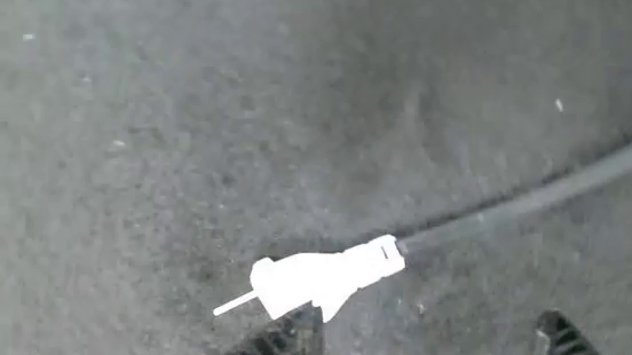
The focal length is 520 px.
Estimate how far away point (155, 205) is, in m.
0.136
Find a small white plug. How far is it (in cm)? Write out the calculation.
Position in the image: (318, 278)
Edge pixels: (227, 302), (402, 269)
Apparent span = √((402 − 227)² + (302 − 269)²) = 178 px
Real span ≈ 5.2 cm
Distance from the camera = focal length × real span / apparent span = 520 × 5.2 / 178 = 15.2 cm
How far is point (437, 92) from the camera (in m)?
0.119
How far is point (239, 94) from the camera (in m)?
0.120
